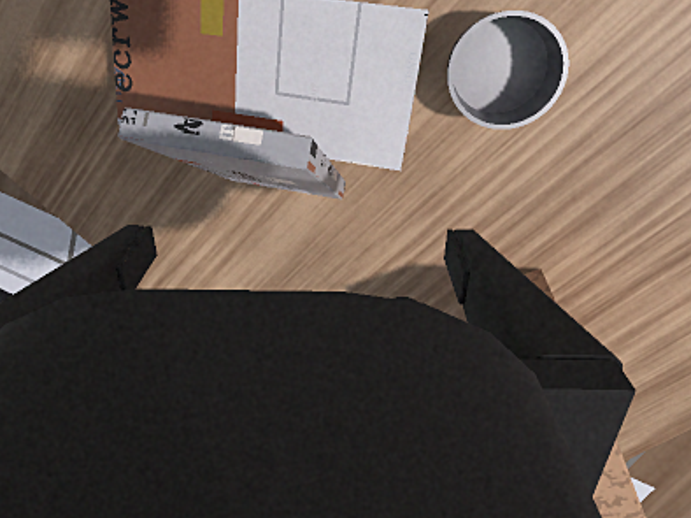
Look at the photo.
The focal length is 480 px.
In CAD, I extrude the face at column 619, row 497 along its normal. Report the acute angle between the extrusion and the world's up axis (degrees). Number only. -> 0
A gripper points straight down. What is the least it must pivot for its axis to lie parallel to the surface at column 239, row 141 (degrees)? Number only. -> 65
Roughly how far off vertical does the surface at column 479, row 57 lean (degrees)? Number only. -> 90
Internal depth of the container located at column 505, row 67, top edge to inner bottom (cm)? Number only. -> 1.9
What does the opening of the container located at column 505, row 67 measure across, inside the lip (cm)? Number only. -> 3.3
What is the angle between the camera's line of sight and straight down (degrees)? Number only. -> 29
